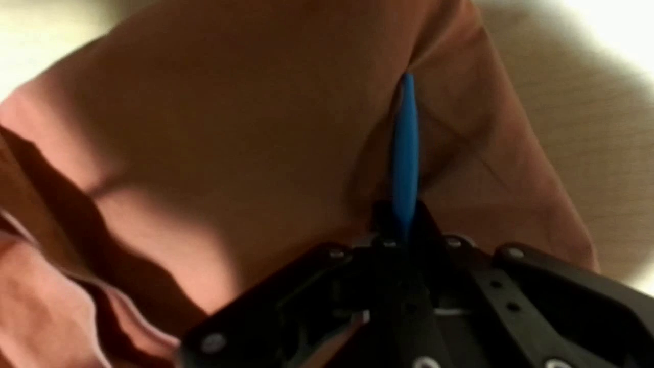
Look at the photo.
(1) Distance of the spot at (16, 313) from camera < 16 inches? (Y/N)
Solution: Y
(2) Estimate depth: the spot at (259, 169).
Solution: 6.8 inches
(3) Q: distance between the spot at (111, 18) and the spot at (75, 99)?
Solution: 2.3 inches
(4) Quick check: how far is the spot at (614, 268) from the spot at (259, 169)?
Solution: 7.3 inches
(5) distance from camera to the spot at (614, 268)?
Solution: 7.6 inches
